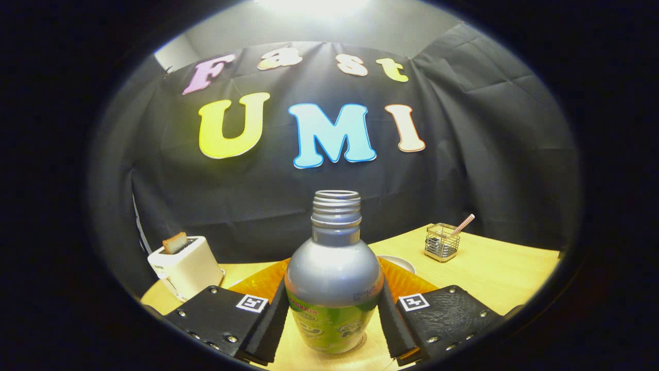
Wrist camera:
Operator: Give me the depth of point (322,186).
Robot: 0.604 metres.
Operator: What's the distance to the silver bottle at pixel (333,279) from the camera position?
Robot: 0.079 metres.
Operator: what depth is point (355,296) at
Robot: 0.076 metres.
